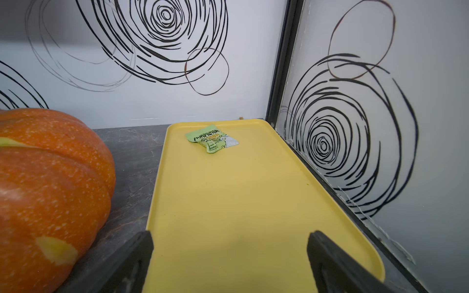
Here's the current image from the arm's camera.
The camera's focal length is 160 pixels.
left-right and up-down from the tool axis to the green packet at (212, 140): left 4.3 cm / down 6.9 cm
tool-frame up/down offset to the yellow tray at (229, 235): down 10.1 cm
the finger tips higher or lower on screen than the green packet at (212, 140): lower
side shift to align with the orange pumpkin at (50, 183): left 13.6 cm
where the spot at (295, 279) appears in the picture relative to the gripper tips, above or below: below
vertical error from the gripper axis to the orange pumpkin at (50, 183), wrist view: up 0.9 cm
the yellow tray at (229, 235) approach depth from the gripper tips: 7.7 cm
